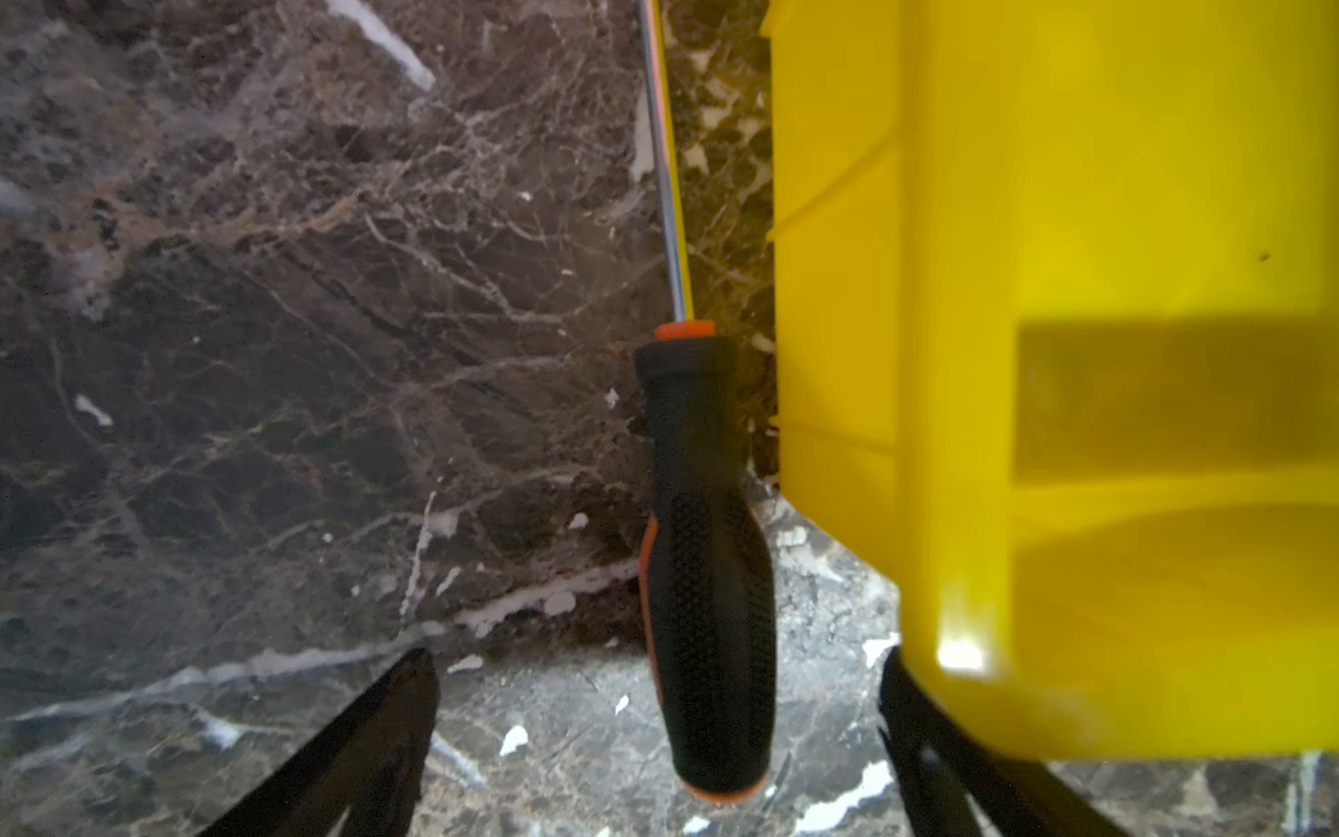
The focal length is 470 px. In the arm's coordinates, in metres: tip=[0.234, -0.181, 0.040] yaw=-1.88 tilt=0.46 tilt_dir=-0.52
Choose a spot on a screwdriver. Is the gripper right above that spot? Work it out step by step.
Screwdriver: pixel (708, 602)
Spot straight below the gripper: (653, 673)
Offset right in the picture ≈ 0.010 m
Offset up in the picture ≈ 0.015 m
Picture right, in the arm's axes = (cos(yaw), sin(yaw)) = (cos(-1.88), sin(-1.88)) = (-0.304, -0.953)
Picture up, in the arm's axes = (-sin(yaw), cos(yaw)) = (0.953, -0.304)
Move = offset right · picture right + offset up · picture up = 0.010 · (-0.304, -0.953) + 0.015 · (0.953, -0.304) = (0.011, -0.014) m
New position = tip + move = (0.234, -0.181) + (0.011, -0.014) = (0.245, -0.195) m
Length of the move = √(0.011² + (-0.014)²) = 0.018 m
Lined up (within 0.02 m)? 0.018 < 0.02, so yes
